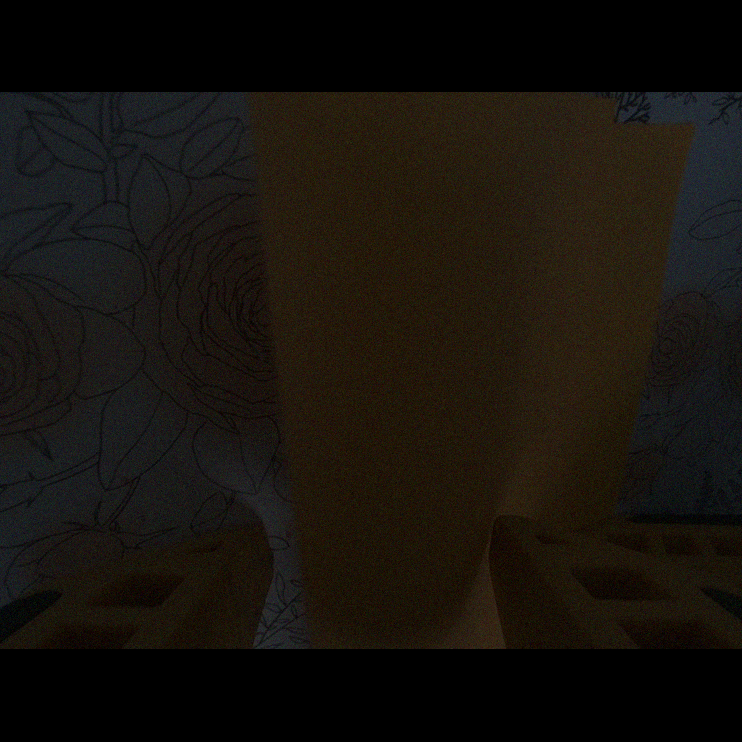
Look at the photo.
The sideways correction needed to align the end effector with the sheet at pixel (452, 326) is 0.014 m to the right.
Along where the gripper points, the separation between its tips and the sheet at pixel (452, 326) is 0.012 m.
